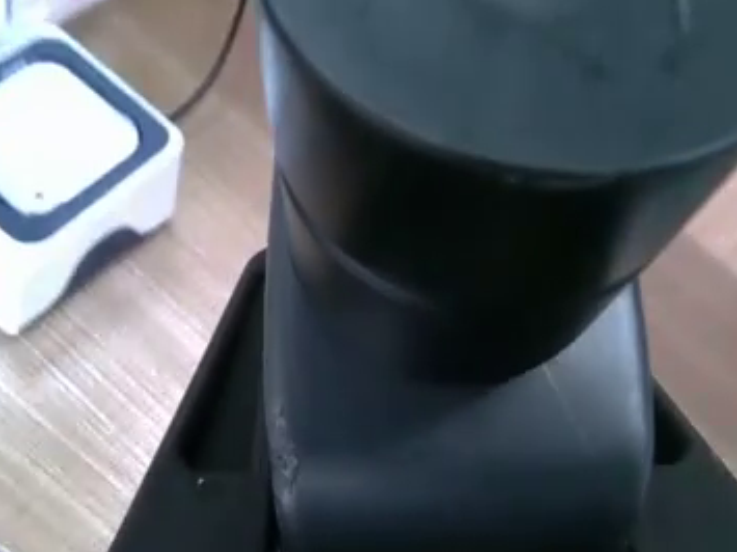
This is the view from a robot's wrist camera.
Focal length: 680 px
[request] Does the spot at pixel column 194, row 108 sit beyond the 20cm mark from the camera?
(A) No (B) Yes
[reply] B
[request] Does the spot at pixel column 194, row 262 sit beyond the 30cm mark from the camera?
(A) No (B) Yes
[reply] B
[request] Does the spot at pixel column 407, row 461 sit beyond the 3.4cm mark from the camera?
(A) Yes (B) No
[reply] A
[request] Does the spot at pixel column 385, row 393 sit beyond the 4cm mark from the camera?
(A) Yes (B) No
[reply] A
[request] Does the spot at pixel column 100, row 260 sit beyond the 50cm mark from the camera?
(A) Yes (B) No
[reply] B
[request] Does the spot at pixel column 356, row 459 sit beyond the 4cm mark from the camera?
(A) No (B) Yes
[reply] B
[request] Is the spot at pixel column 189, row 92 nearer than 28cm to the camera or not?
(A) Yes (B) No
[reply] B
